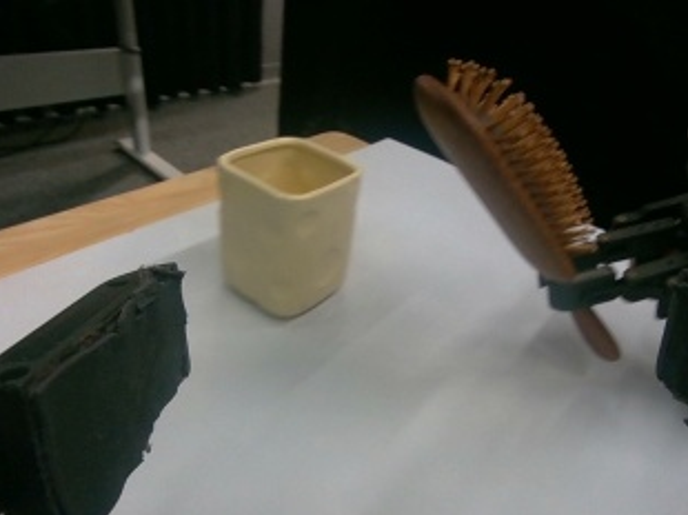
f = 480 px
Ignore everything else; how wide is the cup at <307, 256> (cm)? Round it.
10 cm
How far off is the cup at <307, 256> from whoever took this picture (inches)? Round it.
13 in
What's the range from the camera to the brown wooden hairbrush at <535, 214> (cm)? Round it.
25 cm
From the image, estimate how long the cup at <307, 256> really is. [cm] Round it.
14 cm
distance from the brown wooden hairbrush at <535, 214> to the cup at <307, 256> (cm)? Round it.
16 cm
